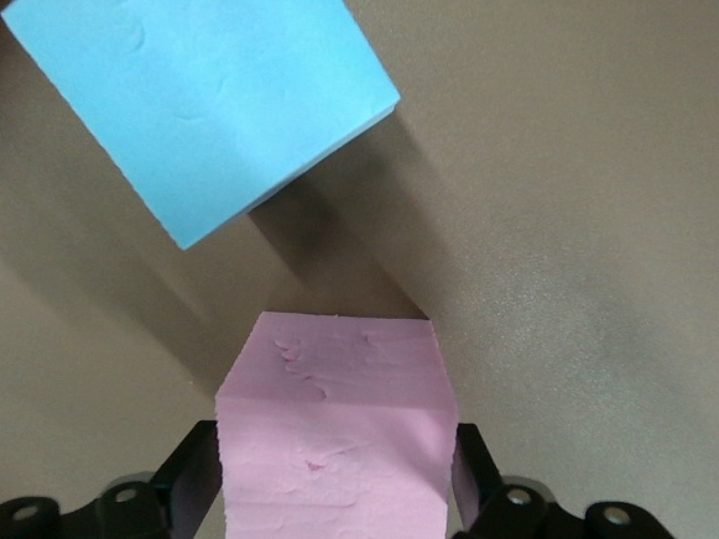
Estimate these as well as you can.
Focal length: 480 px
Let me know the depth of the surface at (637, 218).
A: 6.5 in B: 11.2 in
A
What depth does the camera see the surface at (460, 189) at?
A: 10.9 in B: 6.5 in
B
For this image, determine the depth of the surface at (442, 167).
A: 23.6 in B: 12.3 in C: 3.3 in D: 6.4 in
D
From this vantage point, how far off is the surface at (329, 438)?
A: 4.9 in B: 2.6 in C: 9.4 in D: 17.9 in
A
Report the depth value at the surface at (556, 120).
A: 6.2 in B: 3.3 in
A
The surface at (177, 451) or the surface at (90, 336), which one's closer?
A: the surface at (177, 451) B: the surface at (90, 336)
A
